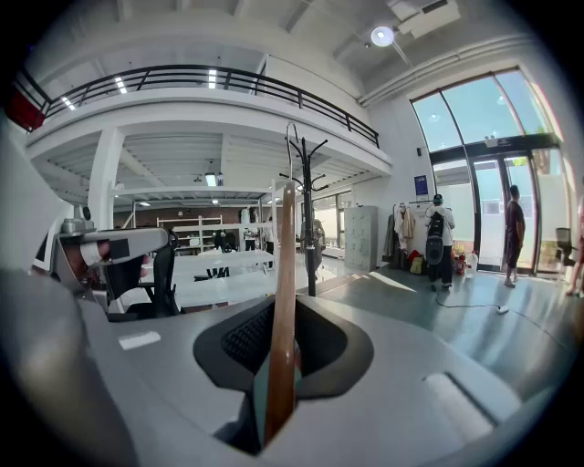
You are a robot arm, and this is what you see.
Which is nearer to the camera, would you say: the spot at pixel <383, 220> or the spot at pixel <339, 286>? spot at pixel <339, 286>
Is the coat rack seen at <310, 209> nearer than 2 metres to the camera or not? Yes
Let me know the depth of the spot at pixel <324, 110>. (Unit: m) 2.17
